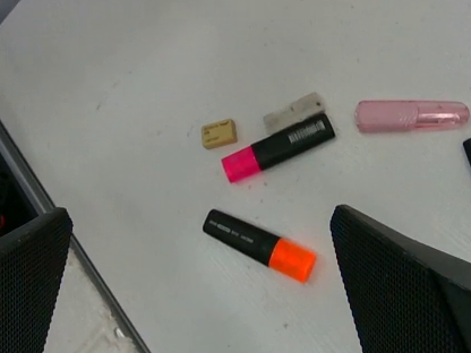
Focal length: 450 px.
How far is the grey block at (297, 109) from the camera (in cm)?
40.1
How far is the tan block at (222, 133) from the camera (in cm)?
45.0
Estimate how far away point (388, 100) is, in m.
0.384
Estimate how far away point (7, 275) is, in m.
0.102
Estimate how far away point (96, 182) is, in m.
0.498
